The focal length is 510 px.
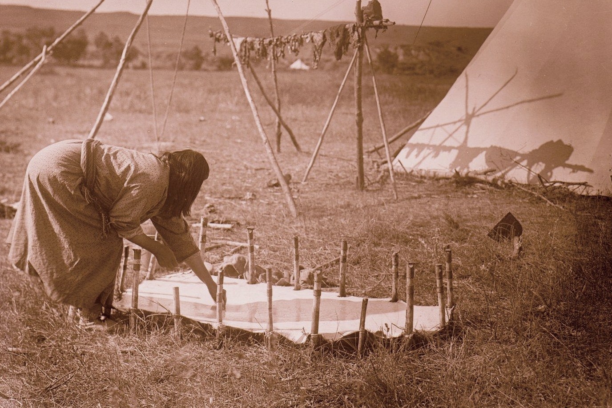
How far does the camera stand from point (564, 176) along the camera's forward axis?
4836 millimetres

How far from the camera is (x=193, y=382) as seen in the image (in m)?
2.25

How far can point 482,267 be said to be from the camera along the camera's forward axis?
3.24m

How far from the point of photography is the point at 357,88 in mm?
5508

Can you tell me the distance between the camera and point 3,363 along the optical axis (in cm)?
255

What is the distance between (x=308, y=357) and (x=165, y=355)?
26.9 inches

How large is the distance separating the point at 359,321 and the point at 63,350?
4.87 ft

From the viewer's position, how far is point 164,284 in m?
3.36

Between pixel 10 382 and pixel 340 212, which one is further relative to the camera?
pixel 340 212

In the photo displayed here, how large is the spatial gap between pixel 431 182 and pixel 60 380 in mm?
4567

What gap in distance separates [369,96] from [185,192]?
12.4m

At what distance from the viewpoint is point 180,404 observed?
211cm

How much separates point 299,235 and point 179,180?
1765 mm

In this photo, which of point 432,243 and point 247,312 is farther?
point 432,243

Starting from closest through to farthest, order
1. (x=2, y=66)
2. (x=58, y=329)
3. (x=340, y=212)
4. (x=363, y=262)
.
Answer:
(x=58, y=329) → (x=363, y=262) → (x=340, y=212) → (x=2, y=66)

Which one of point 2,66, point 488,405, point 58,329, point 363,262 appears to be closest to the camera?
point 488,405

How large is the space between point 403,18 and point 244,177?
9.85 feet

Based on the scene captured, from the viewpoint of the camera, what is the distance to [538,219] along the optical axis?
411 cm

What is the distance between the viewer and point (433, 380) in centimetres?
217

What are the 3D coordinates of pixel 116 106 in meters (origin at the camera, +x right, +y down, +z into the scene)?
(-5.22, -2.69, 14.15)

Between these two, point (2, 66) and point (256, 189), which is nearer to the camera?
point (256, 189)

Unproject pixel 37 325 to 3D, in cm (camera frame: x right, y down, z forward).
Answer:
(-150, 67, 286)

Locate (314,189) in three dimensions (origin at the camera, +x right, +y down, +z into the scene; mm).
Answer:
(101, -166, 5988)
